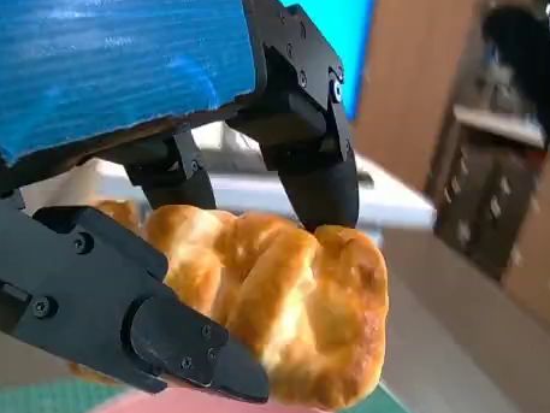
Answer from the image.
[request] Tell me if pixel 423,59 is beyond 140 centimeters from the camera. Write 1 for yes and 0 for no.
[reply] 1
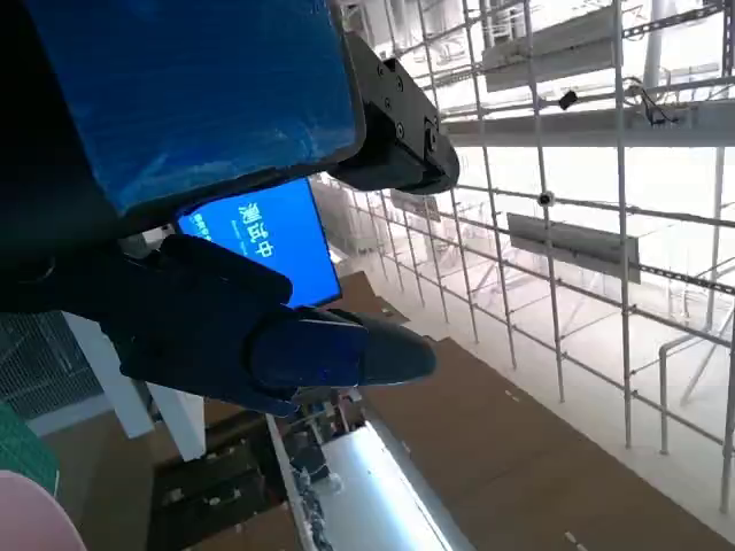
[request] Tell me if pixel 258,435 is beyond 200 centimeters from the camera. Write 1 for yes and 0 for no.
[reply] 1
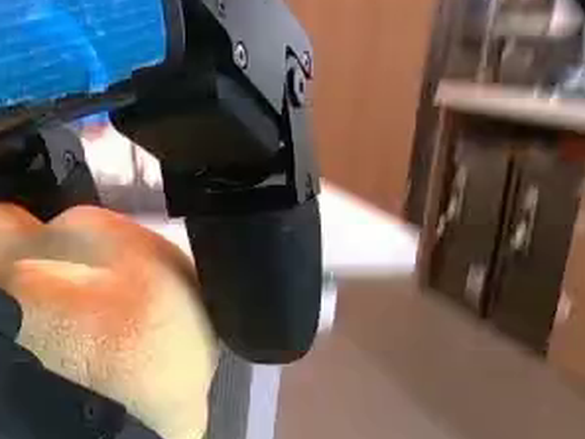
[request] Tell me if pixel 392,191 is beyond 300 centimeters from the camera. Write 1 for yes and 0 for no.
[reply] 1
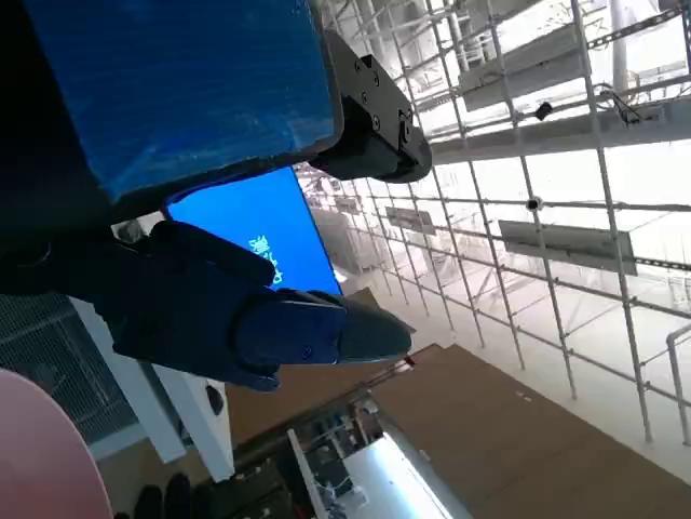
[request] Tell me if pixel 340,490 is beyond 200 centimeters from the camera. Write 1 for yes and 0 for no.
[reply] 1
